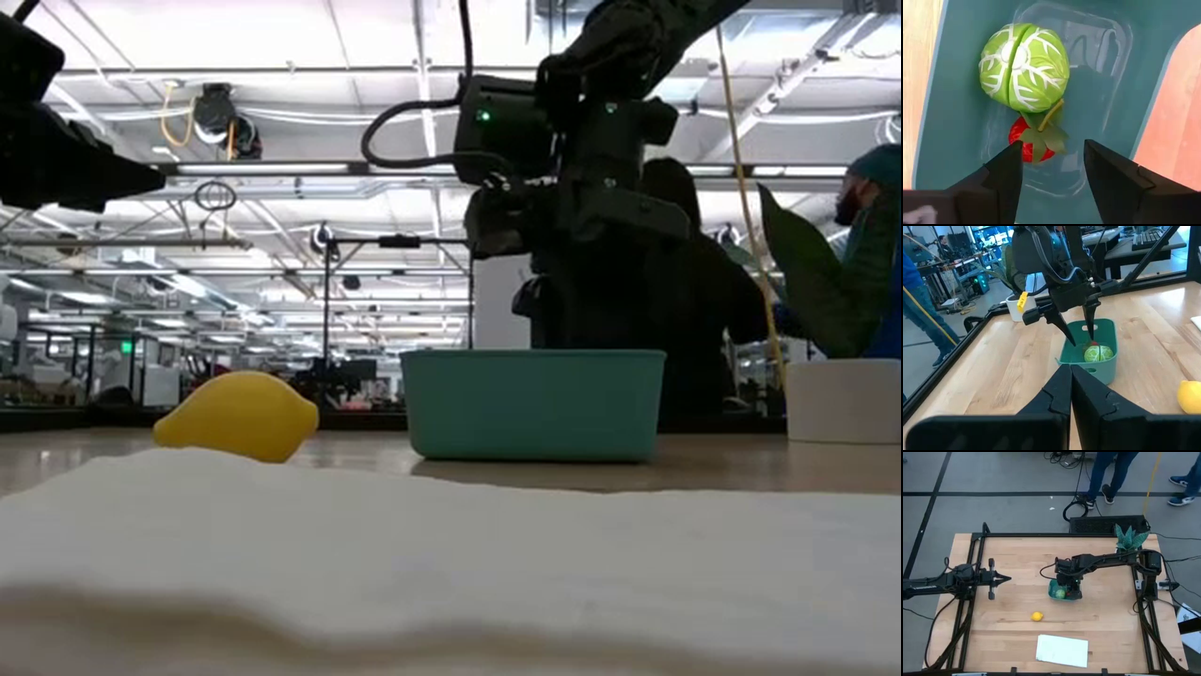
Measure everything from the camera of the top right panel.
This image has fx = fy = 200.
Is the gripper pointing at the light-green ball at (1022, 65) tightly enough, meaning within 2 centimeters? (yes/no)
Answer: no
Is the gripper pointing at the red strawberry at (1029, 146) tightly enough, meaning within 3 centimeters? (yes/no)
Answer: yes
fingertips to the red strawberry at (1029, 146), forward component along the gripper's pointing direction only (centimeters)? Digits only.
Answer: 1
